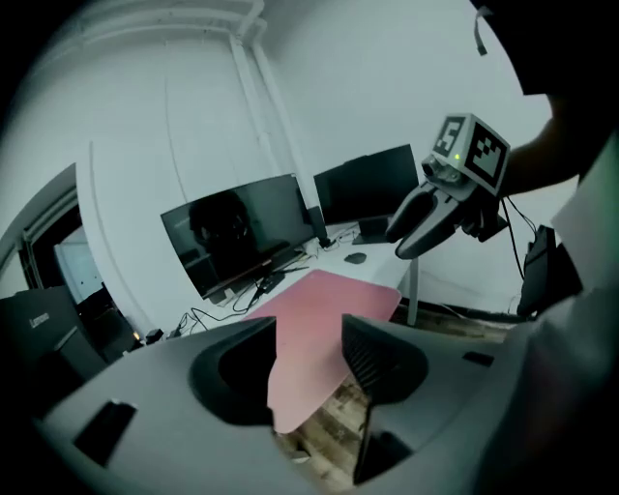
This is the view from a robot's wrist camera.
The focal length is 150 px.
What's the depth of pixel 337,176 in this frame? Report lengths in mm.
751 mm.
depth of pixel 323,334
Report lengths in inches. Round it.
13 in.
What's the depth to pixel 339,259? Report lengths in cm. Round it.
70 cm.
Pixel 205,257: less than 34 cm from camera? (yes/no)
No.
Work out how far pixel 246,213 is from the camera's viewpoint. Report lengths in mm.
582 mm.
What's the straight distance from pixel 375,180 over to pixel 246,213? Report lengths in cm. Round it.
62 cm.
